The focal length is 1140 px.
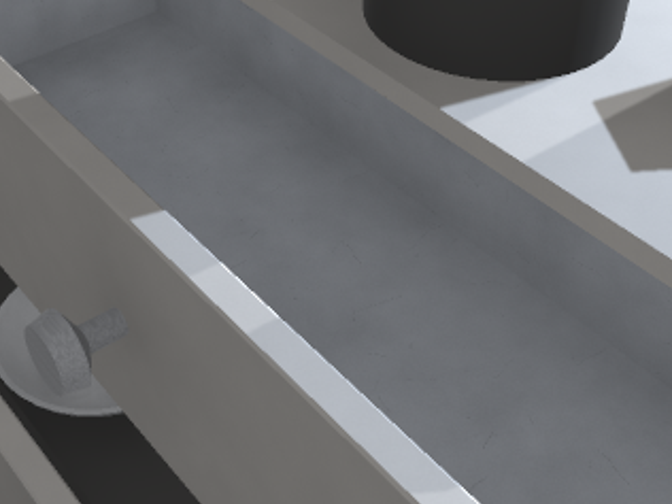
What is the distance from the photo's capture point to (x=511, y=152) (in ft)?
1.095

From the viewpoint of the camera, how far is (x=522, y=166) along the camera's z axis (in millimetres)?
331

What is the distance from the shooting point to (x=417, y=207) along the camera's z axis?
0.484m

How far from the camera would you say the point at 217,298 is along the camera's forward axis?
0.984ft

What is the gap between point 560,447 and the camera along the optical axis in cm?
39.5

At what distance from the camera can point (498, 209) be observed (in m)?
0.447

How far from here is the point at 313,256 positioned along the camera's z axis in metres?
0.459
